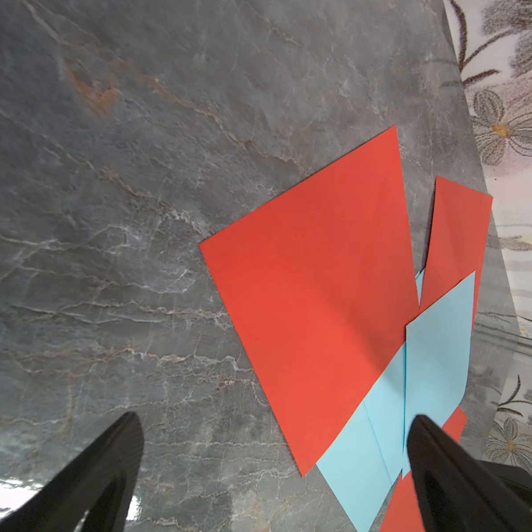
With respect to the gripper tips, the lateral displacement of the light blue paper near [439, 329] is 20.6 centimeters right.
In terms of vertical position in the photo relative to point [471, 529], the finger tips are further up.
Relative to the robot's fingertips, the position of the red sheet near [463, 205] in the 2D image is higher.
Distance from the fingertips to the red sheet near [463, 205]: 36.7 centimeters.
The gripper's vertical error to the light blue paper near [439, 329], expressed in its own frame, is 14.4 centimeters down.
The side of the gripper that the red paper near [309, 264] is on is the right.
